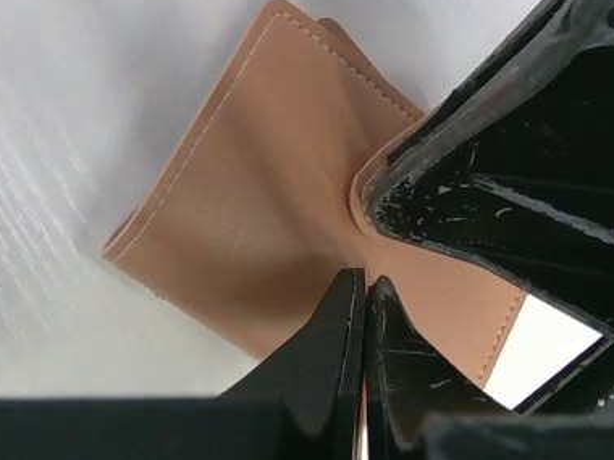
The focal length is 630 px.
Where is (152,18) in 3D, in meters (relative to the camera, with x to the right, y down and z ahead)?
(-0.035, -0.048, 0.144)

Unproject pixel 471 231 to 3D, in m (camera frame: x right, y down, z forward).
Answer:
(0.034, 0.000, 0.128)

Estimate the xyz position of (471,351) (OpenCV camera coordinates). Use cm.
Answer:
(5.0, 3.7, 19.1)

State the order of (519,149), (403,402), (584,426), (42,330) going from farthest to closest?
(42,330) > (519,149) > (403,402) > (584,426)

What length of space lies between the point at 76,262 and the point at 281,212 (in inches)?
1.90

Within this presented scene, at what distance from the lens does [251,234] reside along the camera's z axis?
0.155 metres

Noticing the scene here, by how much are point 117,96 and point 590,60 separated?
10.0 centimetres

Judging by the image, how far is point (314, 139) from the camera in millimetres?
158

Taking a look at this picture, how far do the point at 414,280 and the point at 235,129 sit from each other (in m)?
0.065

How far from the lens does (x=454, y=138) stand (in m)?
0.111

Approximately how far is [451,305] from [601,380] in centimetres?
8.0

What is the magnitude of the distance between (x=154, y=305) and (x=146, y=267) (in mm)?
10

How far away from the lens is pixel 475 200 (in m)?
0.121

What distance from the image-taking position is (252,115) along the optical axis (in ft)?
0.499

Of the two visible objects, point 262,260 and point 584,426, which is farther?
point 262,260

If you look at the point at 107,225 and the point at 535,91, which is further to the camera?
the point at 107,225

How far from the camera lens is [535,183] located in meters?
0.109

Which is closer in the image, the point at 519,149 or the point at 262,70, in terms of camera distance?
the point at 519,149

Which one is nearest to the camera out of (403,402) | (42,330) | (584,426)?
(584,426)

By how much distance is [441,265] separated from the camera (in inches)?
7.02

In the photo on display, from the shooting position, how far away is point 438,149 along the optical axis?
0.116 metres

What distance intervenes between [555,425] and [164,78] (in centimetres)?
13.1

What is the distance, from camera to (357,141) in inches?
6.35
